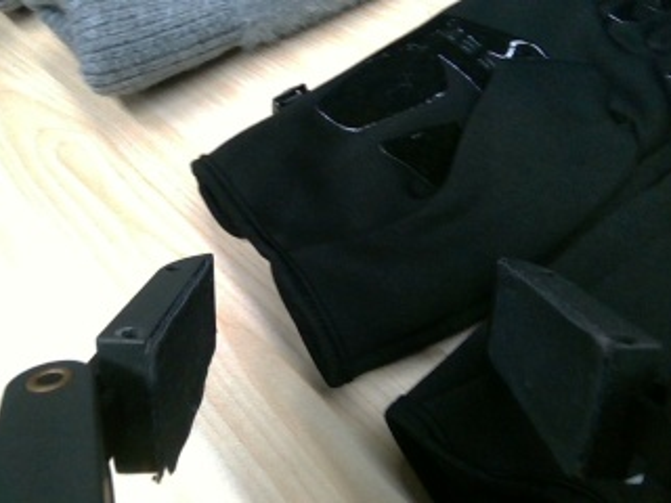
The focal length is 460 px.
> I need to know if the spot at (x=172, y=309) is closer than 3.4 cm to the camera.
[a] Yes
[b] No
[b] No
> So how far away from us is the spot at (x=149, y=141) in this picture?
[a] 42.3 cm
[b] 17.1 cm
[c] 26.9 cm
[b] 17.1 cm
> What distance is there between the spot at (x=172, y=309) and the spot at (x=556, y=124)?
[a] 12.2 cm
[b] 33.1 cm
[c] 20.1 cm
[a] 12.2 cm
